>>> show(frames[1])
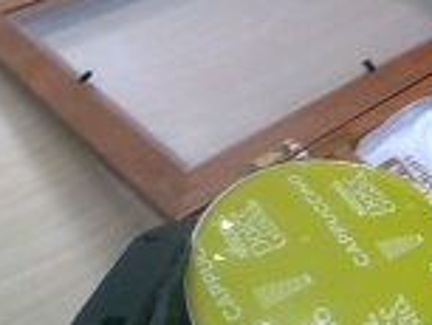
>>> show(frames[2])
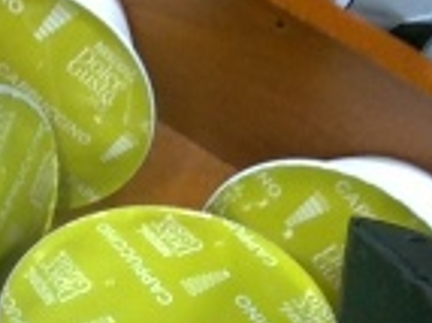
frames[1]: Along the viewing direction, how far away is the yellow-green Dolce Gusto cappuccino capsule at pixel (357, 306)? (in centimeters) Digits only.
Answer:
8.6
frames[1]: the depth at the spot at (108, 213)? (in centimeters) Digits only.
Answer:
26.7
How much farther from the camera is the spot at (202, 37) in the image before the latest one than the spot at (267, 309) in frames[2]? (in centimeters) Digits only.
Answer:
23.4
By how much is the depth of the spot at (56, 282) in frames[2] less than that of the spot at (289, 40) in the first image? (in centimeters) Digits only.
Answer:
24.1
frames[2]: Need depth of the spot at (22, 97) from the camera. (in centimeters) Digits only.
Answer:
10.6
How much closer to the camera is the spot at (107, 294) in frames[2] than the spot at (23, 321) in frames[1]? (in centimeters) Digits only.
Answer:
13.2
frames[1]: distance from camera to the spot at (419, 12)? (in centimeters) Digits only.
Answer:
36.7
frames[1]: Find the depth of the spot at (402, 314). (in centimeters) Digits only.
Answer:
8.5
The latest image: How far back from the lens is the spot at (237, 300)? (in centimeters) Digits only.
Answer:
10.5
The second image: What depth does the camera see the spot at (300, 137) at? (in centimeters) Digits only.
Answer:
14.2
